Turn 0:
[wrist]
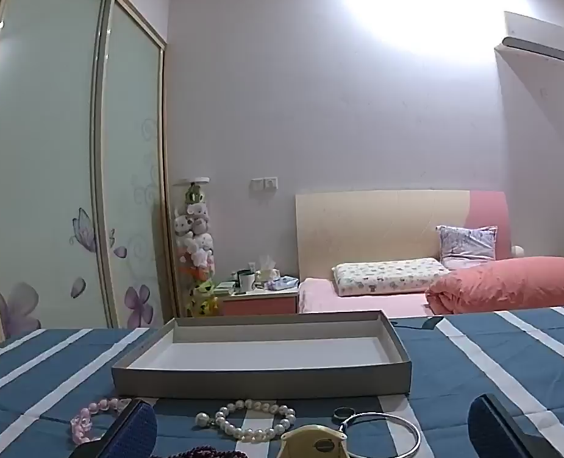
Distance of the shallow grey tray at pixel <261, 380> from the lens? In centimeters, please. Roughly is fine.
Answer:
34
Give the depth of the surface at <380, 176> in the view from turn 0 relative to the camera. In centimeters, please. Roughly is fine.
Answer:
239
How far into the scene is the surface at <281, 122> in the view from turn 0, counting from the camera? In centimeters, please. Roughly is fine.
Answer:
244
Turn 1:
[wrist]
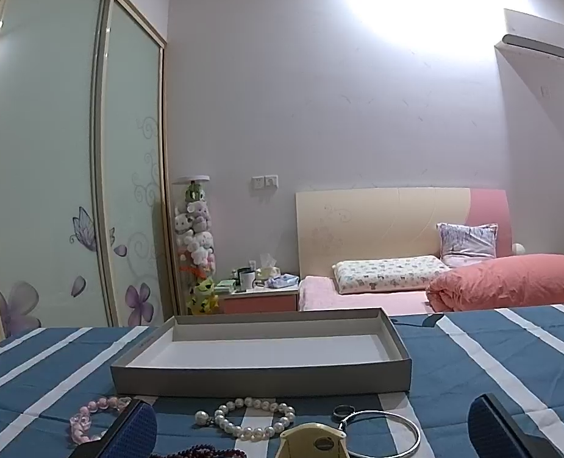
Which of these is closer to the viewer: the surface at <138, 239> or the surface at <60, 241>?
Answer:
surface at <60, 241>
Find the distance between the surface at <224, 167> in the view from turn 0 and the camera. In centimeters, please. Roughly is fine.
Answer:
247
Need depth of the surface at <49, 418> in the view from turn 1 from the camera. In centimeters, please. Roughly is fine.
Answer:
30
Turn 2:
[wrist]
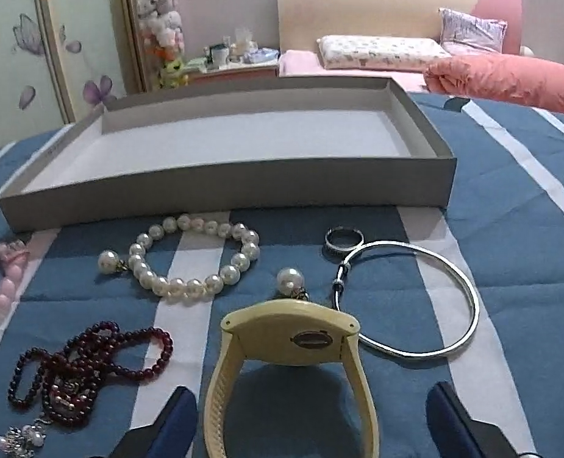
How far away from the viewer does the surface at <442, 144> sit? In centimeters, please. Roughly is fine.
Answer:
22
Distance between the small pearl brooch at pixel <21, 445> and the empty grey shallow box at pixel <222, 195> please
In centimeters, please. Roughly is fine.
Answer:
17
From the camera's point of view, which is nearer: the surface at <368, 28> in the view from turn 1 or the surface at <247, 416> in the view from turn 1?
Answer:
surface at <247, 416> in the view from turn 1
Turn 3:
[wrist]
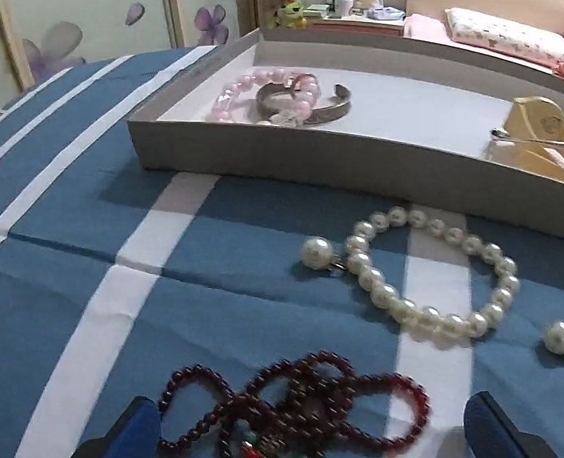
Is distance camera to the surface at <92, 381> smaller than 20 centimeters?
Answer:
yes
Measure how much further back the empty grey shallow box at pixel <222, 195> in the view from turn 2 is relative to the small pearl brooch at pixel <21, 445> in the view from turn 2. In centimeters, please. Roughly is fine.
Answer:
11
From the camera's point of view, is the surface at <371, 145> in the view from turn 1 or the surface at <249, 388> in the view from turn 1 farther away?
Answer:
surface at <371, 145> in the view from turn 1
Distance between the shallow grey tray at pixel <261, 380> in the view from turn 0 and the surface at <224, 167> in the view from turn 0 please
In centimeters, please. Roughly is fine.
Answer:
223
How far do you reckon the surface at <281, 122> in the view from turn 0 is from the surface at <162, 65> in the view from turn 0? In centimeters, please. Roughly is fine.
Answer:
100
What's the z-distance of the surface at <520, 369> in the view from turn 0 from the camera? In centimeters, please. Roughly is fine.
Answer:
34
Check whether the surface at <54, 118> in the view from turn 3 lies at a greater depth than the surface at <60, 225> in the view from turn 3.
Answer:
yes
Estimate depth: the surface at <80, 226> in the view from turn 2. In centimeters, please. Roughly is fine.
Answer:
24
